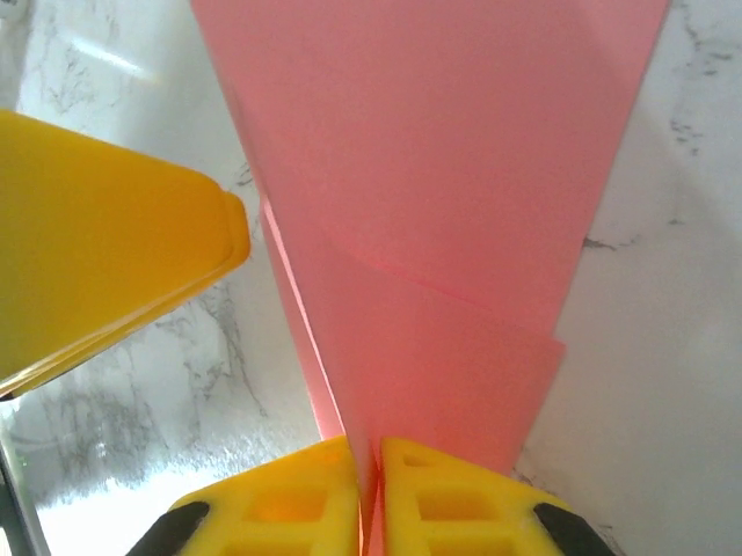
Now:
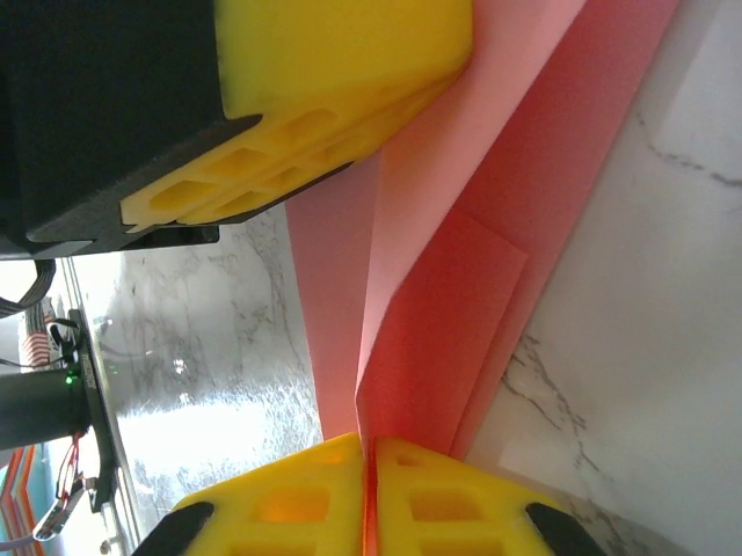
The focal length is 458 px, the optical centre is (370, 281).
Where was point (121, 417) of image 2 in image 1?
[42, 508]
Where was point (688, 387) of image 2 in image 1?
[565, 371]
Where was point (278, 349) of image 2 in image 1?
[238, 399]
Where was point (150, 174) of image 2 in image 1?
moved
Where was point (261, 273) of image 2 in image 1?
[216, 332]
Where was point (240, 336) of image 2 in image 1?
[196, 394]
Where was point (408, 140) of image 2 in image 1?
moved
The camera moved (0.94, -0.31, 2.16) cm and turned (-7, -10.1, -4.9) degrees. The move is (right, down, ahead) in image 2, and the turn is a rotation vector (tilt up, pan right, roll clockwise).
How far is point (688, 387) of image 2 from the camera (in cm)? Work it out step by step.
Match in image 1: (565, 371)
Lens distortion: small
Corrected for the turn = (565, 371) rotated by (7, 10.1, 4.9) degrees = (657, 341)
Shift in y = 341 - 387 = -46 px
Pixels from centre = 341 - 281 = 60 px
Depth = (focal length * move down - pixels from centre * move ahead) / shift = (458 * (-0.31) - 60 * 2.16) / (-46) = (-141.98 - 129.6) / (-46) = -271.58 / (-46) = 5.9 cm
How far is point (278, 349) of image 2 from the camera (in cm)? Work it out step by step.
Match in image 1: (238, 399)
Lens distortion: small
Corrected for the turn = (238, 399) rotated by (7, 10.1, 4.9) degrees = (317, 330)
Shift in x = 317 - 278 = 39 px
Pixels from centre = 317 - 370 = -53 px
Depth = (focal length * move right - pixels from centre * move ahead) / shift = (458 * 0.94 - (-53) * 2.16) / 39 = (430.52 - (-114.48)) / 39 = 545 / 39 = 14.0 cm
